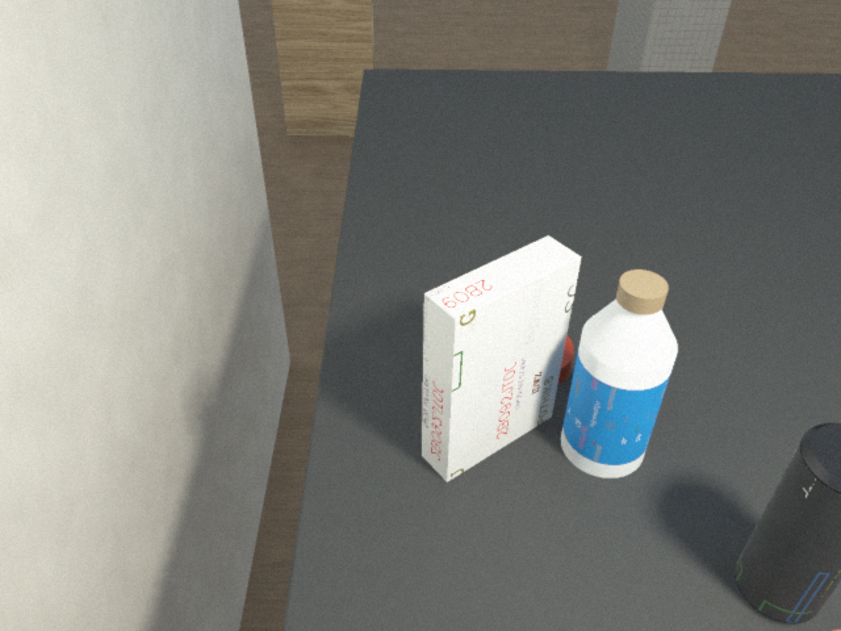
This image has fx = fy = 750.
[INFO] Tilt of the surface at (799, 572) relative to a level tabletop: 90°
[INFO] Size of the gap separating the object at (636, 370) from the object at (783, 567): 0.090 m
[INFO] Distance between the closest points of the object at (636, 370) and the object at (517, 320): 0.013 m
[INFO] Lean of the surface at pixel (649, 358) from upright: 31°
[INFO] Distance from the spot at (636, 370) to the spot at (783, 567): 0.140 m
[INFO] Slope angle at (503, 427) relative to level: 90°
